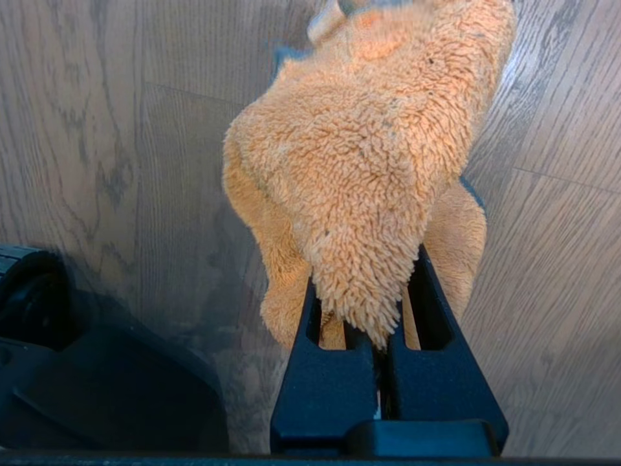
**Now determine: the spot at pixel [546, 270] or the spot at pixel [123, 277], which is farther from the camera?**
The spot at pixel [123, 277].

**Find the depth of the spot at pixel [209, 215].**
476 mm.

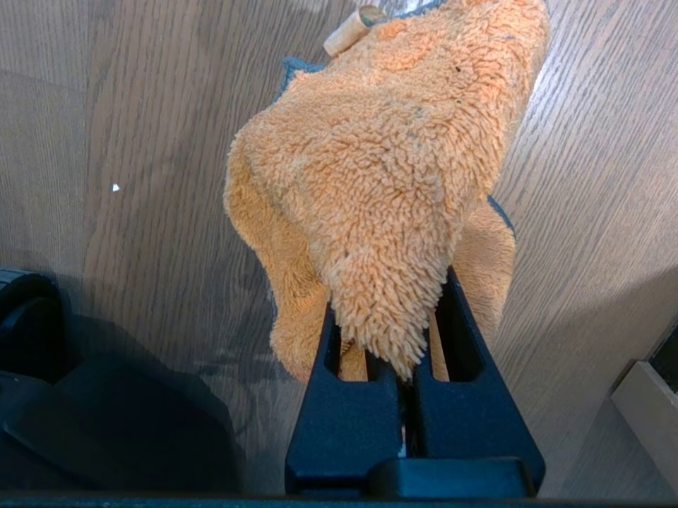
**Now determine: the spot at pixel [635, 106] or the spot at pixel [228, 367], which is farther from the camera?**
The spot at pixel [228, 367].

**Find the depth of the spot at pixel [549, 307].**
450 mm.

